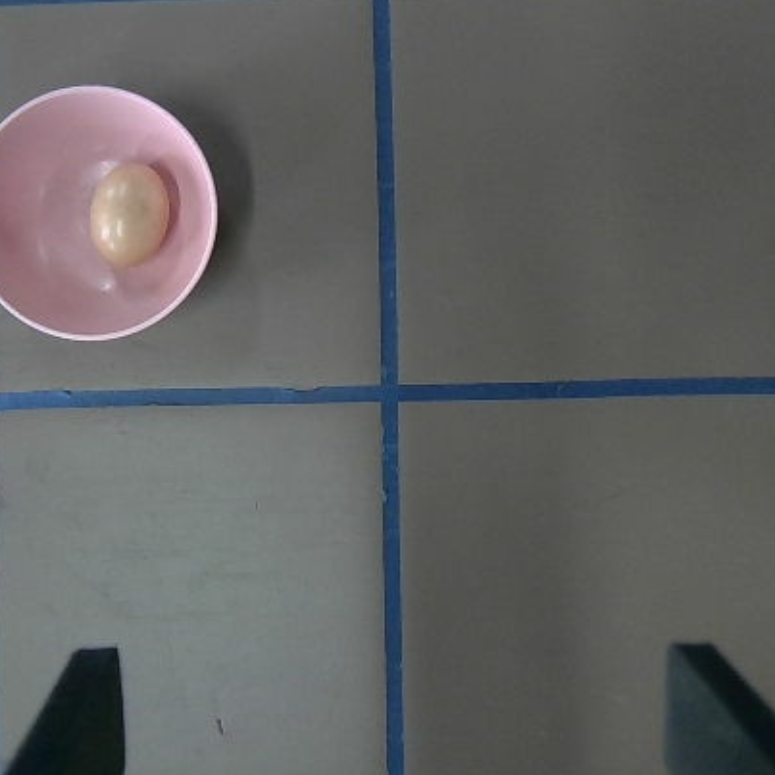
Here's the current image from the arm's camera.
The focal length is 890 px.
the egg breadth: 43 millimetres.
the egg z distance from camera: 489 millimetres.
